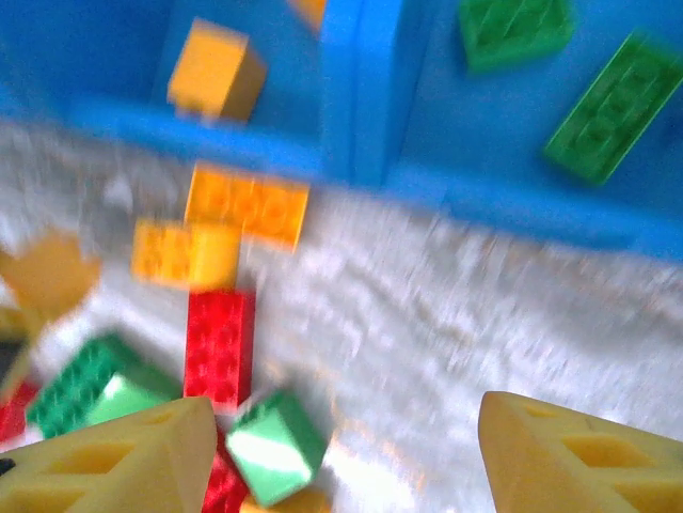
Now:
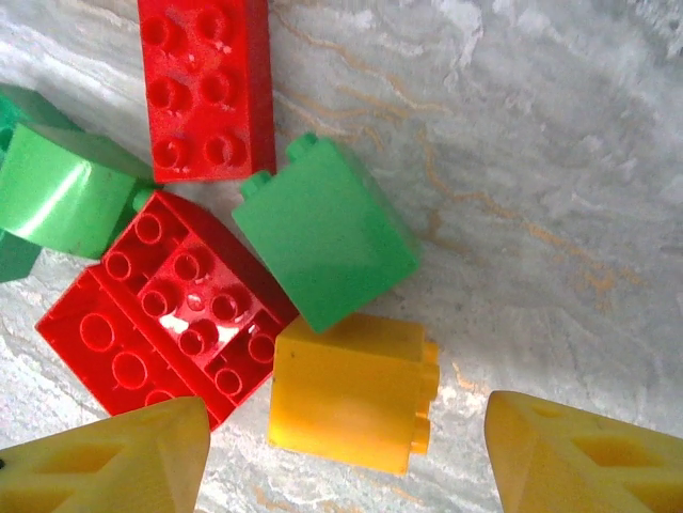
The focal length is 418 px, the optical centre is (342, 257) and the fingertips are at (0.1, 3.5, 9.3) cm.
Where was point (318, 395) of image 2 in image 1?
out of view
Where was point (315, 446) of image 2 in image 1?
out of view
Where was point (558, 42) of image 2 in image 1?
[399, 351]
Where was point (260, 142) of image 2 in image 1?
[243, 388]
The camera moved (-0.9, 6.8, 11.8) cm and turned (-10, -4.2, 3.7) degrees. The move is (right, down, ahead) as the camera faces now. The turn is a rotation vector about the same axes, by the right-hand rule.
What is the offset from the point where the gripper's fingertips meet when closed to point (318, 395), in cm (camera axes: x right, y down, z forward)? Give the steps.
In image 1: out of view, so can't triangulate
Estimated depth: about 10.7 cm
Right of the camera = (x - centre x) * depth / focal length = (318 - 342) * 10.7 / 418 = -0.6 cm
Down from the camera = (y - centre y) * depth / focal length = (395 - 257) * 10.7 / 418 = 3.5 cm
Offset = (right, down, depth) - fingertips = (-0.6, 3.5, 10.7) - (0.1, 3.5, 9.3) = (-0.7, 0.0, 1.4) cm
Is that point where the fingertips would close? maybe
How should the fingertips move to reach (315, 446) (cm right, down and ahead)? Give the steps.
In image 1: out of view, so can't triangulate
Estimated depth: about 10.9 cm
Right of the camera = (x - centre x) * depth / focal length = (315 - 342) * 10.9 / 418 = -0.7 cm
Down from the camera = (y - centre y) * depth / focal length = (446 - 257) * 10.9 / 418 = 4.9 cm
Offset = (right, down, depth) - fingertips = (-0.7, 4.9, 10.9) - (0.1, 3.5, 9.3) = (-0.8, 1.4, 1.6) cm
Is that point where the fingertips would close? no
